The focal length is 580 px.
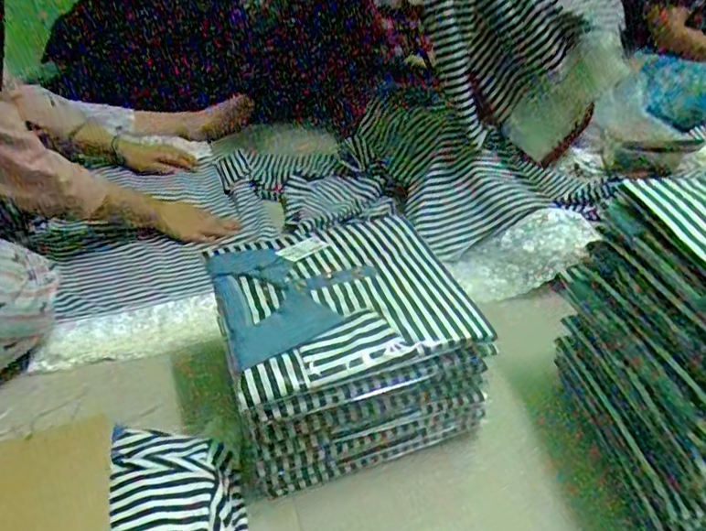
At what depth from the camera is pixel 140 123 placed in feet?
4.157

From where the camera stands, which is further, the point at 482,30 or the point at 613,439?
the point at 482,30

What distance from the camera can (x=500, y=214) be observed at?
3.819ft

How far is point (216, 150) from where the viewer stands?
1.325 meters

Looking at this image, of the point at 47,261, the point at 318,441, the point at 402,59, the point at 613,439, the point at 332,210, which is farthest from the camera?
the point at 402,59

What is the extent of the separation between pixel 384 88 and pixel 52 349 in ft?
2.783

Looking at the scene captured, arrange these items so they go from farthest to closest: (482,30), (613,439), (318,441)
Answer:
(482,30) → (613,439) → (318,441)

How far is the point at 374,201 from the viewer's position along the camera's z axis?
3.753ft

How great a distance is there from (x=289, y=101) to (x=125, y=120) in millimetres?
352

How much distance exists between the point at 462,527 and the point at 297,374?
417mm

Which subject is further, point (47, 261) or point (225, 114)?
point (225, 114)

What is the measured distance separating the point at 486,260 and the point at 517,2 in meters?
0.436

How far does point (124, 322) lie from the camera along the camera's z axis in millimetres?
870

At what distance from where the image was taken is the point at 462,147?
1.082 meters

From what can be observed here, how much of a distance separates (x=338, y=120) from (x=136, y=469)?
37.56 inches

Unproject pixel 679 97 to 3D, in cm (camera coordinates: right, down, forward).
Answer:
(83.7, -43.1, 147.9)

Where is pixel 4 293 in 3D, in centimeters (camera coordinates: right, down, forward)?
(-43.4, 3.5, 71.6)

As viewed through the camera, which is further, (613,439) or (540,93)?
(540,93)

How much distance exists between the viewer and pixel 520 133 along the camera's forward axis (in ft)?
3.544

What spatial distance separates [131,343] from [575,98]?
873 millimetres

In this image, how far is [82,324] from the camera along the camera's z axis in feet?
2.775

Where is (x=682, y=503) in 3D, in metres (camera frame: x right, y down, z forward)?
(0.325, 0.235, 0.568)

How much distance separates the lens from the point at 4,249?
77.3cm
